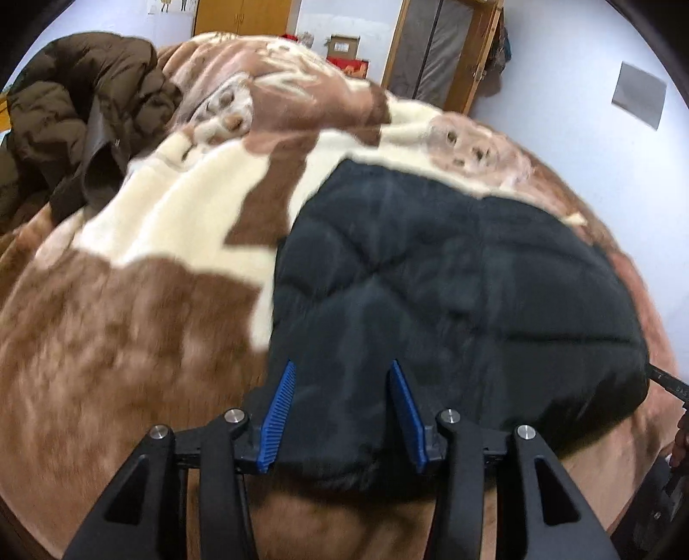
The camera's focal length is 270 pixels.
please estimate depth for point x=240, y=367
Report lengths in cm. ~16.9 cm
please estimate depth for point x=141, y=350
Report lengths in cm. ~15.9 cm
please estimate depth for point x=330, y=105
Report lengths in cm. ~45.3 cm
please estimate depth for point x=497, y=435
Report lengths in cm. ~6.5 cm
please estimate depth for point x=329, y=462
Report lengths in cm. ~9.4 cm
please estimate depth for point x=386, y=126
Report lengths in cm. ~47.7 cm
